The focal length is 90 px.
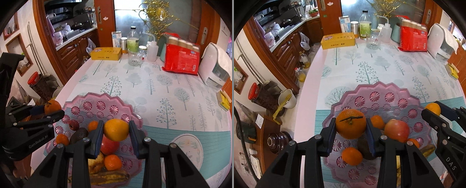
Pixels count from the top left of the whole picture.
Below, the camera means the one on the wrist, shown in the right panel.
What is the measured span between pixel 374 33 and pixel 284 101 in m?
1.243

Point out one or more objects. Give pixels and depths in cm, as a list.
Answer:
- pink fruit dish (380, 92): 22.6 cm
- yellow box (338, 40): 39.1 cm
- stemmed tangerine (350, 122): 9.6 cm
- worktop (310, 81): 32.5 cm

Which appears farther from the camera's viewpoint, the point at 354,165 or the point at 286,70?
the point at 286,70

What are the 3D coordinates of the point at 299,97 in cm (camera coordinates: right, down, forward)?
(-72.1, -1.2, 114.3)

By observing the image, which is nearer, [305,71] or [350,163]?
[350,163]

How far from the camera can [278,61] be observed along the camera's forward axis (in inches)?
30.57

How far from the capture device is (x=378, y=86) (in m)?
0.219

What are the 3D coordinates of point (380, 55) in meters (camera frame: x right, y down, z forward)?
(0.148, -0.207, 0.376)

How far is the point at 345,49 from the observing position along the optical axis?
408 millimetres

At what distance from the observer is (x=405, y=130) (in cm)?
16.6

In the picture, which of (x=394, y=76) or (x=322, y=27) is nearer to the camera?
(x=394, y=76)

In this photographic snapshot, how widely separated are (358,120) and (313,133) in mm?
196

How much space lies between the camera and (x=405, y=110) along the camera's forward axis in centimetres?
21.2

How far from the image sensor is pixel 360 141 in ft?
0.592

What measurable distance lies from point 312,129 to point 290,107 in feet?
3.432

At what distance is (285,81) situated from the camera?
0.901 meters

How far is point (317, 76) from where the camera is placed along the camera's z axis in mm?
331

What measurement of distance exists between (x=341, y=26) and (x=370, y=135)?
1.925 ft
